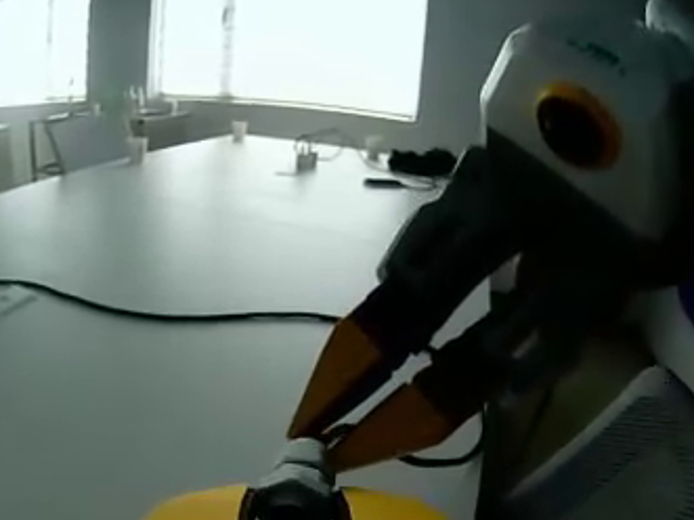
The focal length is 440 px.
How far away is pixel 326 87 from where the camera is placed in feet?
8.317

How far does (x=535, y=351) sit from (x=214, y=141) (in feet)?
6.319

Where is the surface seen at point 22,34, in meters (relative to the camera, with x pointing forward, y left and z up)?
(3.021, 3.017, 2.281)

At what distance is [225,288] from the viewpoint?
593mm

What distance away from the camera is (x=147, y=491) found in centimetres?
27.1

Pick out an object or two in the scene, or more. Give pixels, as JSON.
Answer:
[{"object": "small white cable gland", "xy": [290, 485]}]

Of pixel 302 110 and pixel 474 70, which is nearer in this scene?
pixel 474 70

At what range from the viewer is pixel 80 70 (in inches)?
116.48

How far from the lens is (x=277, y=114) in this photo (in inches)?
102.92

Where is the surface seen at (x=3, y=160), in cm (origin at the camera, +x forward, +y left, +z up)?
(275.0, 274.6, 87.9)

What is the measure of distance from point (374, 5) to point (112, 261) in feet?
7.485

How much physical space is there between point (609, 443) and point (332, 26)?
103.68 inches

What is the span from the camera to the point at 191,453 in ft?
1.036

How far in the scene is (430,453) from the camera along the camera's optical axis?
0.354 meters

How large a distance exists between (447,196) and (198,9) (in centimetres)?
312.5

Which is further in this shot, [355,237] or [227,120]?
[227,120]

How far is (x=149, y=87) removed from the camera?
281.2 centimetres
